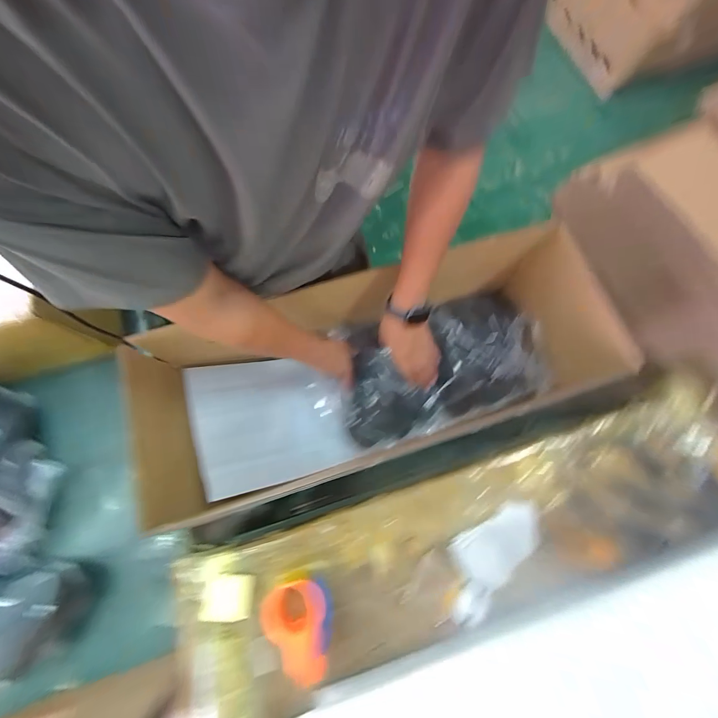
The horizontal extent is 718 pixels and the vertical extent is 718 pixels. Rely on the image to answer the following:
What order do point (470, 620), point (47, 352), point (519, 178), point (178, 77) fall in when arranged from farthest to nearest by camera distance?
point (519, 178)
point (47, 352)
point (470, 620)
point (178, 77)

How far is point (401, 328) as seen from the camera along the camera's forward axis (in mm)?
596

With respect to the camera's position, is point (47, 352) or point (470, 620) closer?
point (470, 620)

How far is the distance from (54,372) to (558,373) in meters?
1.284

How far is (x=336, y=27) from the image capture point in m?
0.186

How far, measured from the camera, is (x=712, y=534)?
0.582 meters

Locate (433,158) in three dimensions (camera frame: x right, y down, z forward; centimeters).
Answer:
(9.5, -25.5, 40.5)

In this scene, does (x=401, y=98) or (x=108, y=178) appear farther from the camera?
(x=401, y=98)

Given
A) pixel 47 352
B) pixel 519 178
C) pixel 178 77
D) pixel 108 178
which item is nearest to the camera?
pixel 178 77

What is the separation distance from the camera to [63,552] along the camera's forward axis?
62.3 cm

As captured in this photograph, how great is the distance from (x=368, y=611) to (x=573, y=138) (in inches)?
87.97

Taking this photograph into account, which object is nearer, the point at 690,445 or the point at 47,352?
the point at 690,445

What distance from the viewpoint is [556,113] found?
172.1 centimetres

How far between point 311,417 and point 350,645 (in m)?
0.411

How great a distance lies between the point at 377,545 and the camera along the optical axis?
60.0cm

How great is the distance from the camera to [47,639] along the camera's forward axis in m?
0.574

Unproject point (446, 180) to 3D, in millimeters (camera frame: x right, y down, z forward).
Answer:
(112, -228, 407)

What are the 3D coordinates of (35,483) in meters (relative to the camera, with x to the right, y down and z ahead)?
(-0.630, 0.243, 0.623)

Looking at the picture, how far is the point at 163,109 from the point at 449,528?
0.683 meters

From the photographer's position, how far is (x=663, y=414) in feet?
2.102

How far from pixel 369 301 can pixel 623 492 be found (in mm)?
648

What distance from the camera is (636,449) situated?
643mm

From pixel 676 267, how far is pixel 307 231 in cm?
73.6
